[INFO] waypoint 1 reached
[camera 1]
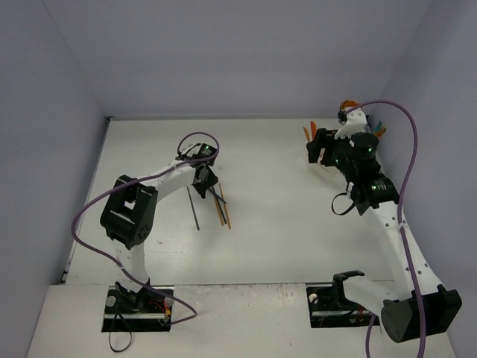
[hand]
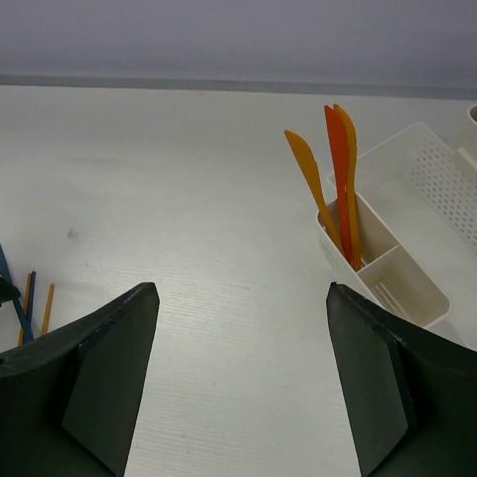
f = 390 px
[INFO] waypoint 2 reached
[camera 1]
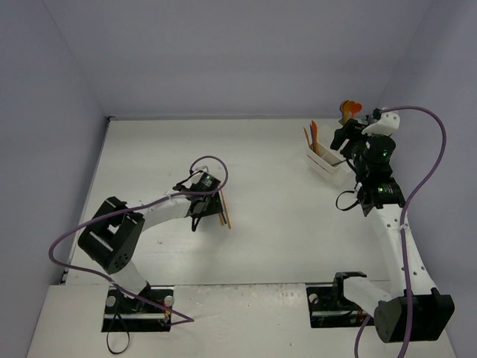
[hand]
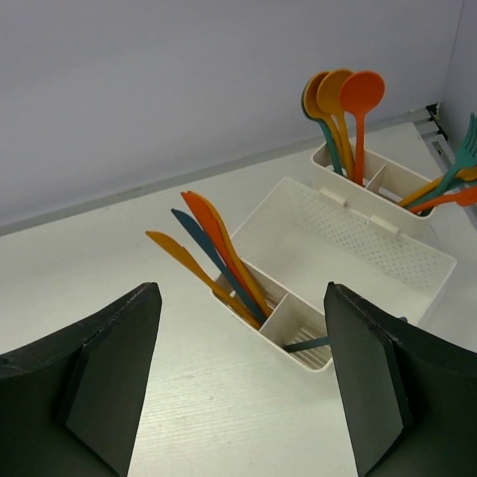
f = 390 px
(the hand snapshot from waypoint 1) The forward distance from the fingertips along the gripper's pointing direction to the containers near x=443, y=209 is 232 millimeters.
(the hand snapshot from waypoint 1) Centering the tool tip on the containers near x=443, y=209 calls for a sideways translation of 227 millimeters to the right.
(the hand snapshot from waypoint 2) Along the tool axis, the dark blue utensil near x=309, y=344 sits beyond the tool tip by 77 millimeters.
